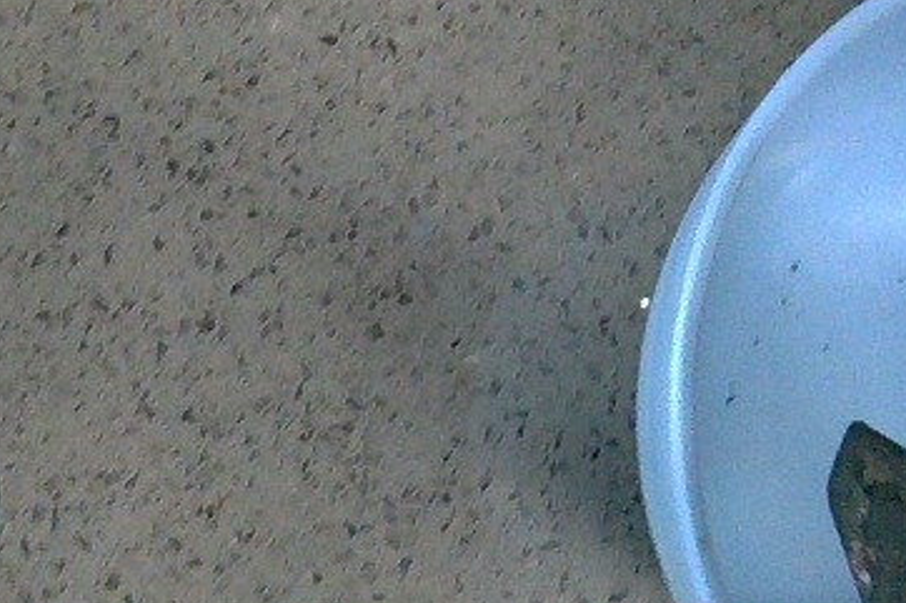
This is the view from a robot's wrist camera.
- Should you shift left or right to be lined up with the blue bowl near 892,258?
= right
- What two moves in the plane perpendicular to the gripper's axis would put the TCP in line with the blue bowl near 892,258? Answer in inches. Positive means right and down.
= [3.8, 0.9]
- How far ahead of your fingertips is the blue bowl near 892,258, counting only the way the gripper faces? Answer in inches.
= 3.0
